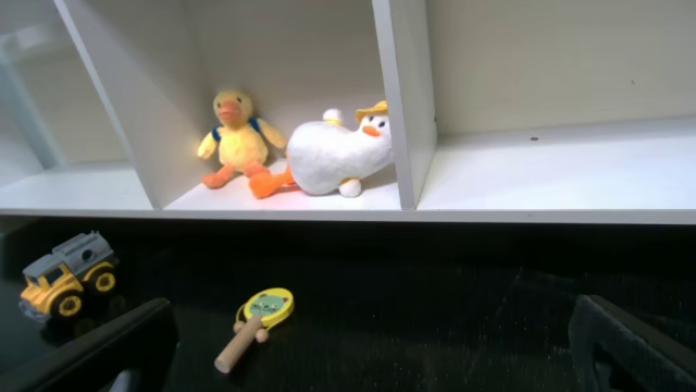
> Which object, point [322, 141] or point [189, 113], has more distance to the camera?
point [189, 113]
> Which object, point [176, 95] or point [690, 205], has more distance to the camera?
point [176, 95]
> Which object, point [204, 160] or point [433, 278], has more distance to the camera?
point [204, 160]
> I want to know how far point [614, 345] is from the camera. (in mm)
74 mm
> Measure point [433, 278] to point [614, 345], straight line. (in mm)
293 mm
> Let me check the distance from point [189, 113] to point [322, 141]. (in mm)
234 mm
